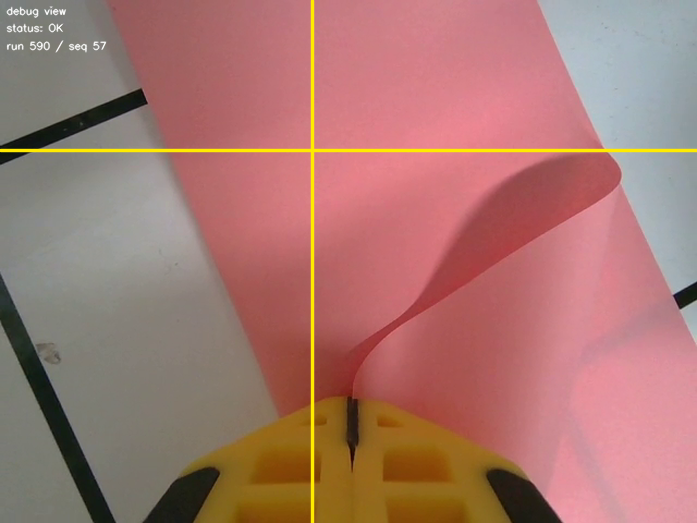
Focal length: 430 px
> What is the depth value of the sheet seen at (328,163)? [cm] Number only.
10.1
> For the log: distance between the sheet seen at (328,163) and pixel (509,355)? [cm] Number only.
6.2
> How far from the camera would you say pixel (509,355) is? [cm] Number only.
10.0
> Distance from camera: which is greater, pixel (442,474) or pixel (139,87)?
pixel (139,87)
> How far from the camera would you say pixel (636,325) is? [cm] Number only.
10.5
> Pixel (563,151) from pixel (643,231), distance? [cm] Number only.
2.8
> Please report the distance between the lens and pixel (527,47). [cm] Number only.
10.9
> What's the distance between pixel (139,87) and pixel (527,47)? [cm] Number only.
9.5
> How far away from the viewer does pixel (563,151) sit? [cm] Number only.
10.7
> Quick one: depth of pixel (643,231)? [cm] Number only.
10.7
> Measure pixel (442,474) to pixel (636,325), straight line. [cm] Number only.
6.9
